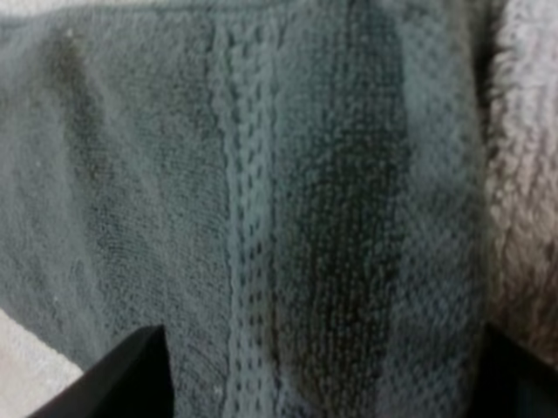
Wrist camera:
Estimate the distance between the camera and the spot at pixel (332, 20). Use a full sentence. The z-distance from the camera to the spot at pixel (332, 20) is 12.5 centimetres.
Depth to the spot at pixel (136, 45), please. Use a full sentence. The depth at the spot at pixel (136, 45) is 17.9 centimetres.
Between the spot at pixel (146, 23) and the spot at pixel (316, 17), how far is it? Reply in plain English. Straight-line distance, the spot at pixel (316, 17) to the spot at pixel (146, 23): 7.4 centimetres.
Need to know if the spot at pixel (316, 17) is further from the camera than the spot at pixel (111, 25). No
The spot at pixel (136, 45) is how far from the spot at pixel (111, 25)? Use a full sentence. The distance separating the spot at pixel (111, 25) and the spot at pixel (136, 45) is roughly 1.9 centimetres.
30 centimetres — is the spot at pixel (128, 52) closer than that to the camera? Yes
What's the length of the vector from the spot at pixel (128, 52) to the spot at pixel (332, 20)? Use a full sentence. Measured point to point, the spot at pixel (128, 52) and the spot at pixel (332, 20) are 8.7 centimetres apart.
